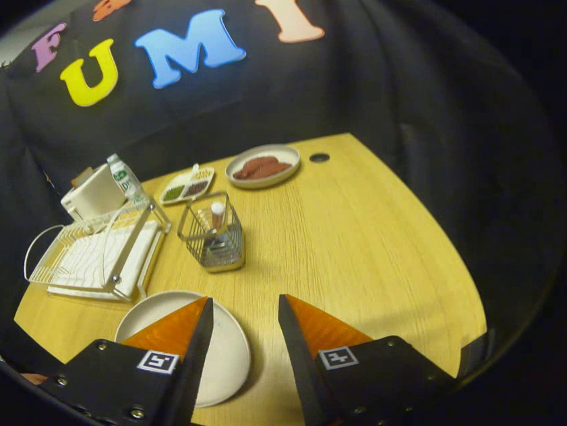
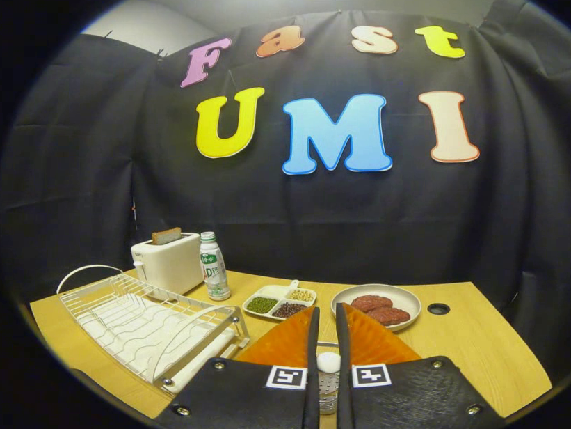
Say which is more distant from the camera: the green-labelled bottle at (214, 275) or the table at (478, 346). the green-labelled bottle
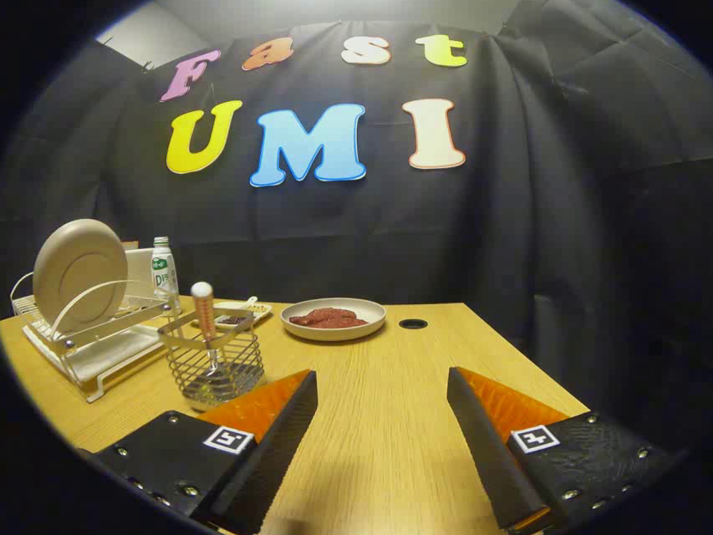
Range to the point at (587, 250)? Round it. 20in
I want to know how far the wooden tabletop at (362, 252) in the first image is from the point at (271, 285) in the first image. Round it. 6in
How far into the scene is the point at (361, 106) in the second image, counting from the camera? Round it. 25in
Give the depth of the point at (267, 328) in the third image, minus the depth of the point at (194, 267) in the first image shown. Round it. 4in
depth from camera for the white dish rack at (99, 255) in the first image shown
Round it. 15in
